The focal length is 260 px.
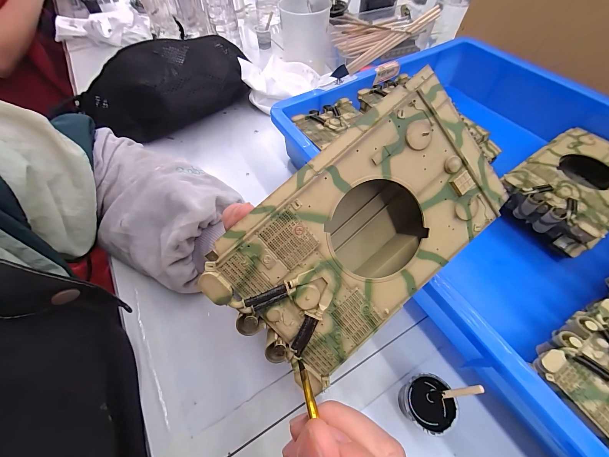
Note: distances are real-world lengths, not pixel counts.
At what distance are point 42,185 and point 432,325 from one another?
1.199ft

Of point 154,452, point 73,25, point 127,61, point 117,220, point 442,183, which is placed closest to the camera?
point 442,183

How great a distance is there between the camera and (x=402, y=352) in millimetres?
239

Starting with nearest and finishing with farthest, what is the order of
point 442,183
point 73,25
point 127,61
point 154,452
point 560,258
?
point 442,183 < point 154,452 < point 560,258 < point 127,61 < point 73,25

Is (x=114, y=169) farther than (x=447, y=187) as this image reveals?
Yes

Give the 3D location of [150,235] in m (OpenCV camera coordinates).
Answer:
(-0.142, 0.007, 0.239)

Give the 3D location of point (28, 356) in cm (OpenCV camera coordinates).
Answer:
(-16.0, 7.4, 15.1)

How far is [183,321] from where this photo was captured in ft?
0.847

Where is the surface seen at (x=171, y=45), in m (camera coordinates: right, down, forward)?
(-0.192, -0.264, 0.375)

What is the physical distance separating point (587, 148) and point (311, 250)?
382mm

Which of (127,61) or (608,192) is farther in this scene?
(127,61)

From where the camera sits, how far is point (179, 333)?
0.253 meters

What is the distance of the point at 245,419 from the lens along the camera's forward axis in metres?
0.214

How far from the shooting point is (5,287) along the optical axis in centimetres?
14.6

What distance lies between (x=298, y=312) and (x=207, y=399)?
0.151m

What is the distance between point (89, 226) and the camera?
0.833ft

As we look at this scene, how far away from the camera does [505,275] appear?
0.276 meters

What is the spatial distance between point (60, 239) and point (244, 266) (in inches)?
8.43

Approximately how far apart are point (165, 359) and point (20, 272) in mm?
137

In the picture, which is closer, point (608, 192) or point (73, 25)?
point (608, 192)

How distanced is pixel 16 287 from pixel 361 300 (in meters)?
0.196

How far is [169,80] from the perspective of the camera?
1.178 feet

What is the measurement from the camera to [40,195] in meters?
0.215
